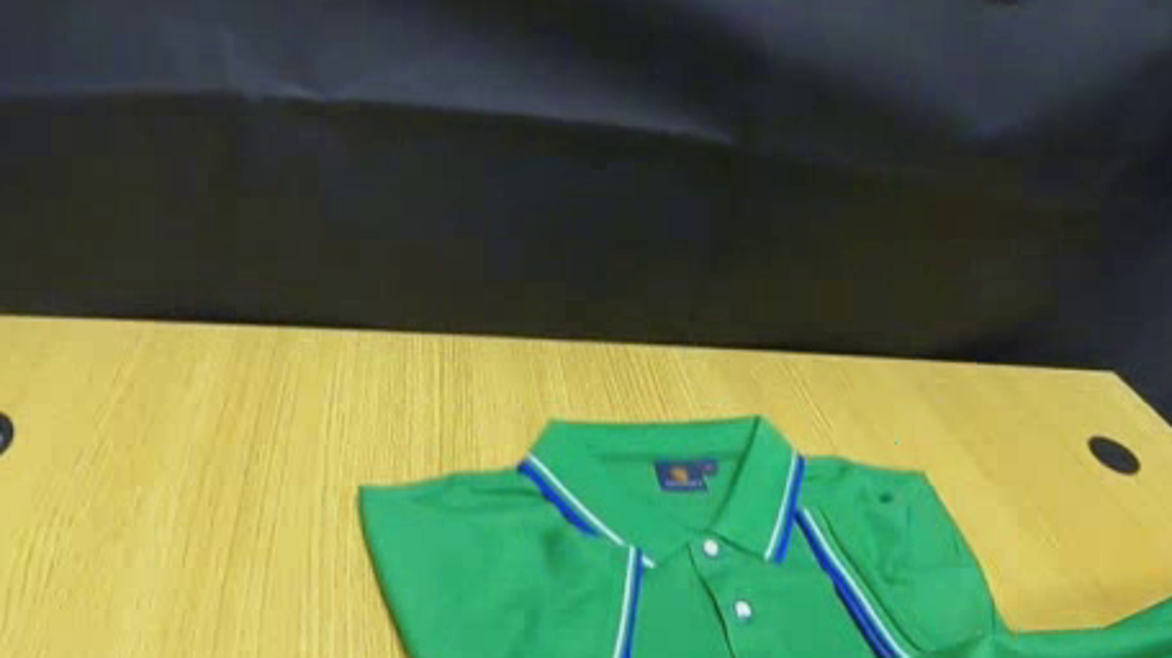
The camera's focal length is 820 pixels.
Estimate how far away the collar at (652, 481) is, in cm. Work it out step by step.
Real size: about 15.1 cm
Edges: (527, 476), (797, 488)
Size in the image = sqrt((797 - 527)^2 + (488 - 476)^2) = 270 px
Depth = focal length * real size / size in the image = 820 * 15.1 / 270 = 45.9 cm
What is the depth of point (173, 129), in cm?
40.3
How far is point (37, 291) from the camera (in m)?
0.440
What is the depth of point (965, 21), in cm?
45.9
